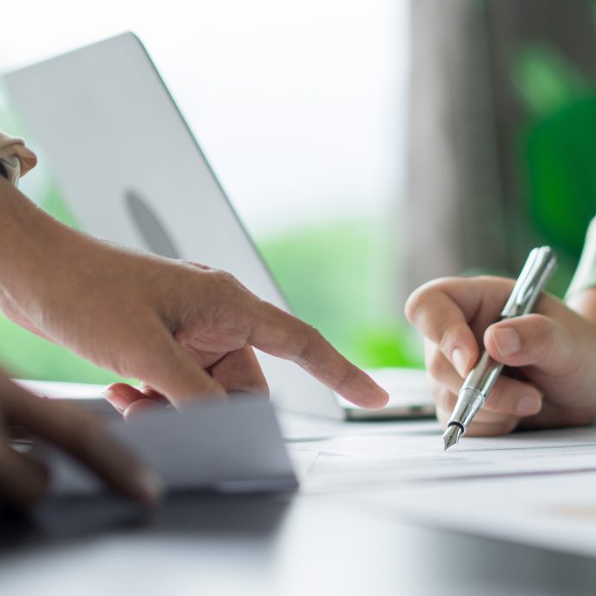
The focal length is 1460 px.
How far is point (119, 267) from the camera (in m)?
0.64
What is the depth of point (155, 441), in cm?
49.5
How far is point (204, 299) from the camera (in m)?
0.65
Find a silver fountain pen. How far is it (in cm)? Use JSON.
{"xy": [489, 366], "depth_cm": 71.9}
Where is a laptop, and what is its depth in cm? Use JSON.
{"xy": [189, 204], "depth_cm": 79.3}
